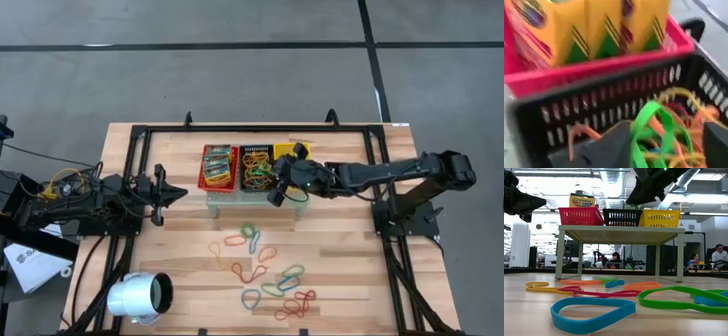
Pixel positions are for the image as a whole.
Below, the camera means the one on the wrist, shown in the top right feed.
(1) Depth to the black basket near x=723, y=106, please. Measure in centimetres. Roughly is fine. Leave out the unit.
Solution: 20
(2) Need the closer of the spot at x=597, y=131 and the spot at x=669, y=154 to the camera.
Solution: spot at x=669, y=154
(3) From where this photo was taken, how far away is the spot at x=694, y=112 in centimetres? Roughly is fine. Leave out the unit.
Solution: 23
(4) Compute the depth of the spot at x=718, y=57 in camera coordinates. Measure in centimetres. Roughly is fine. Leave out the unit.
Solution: 196
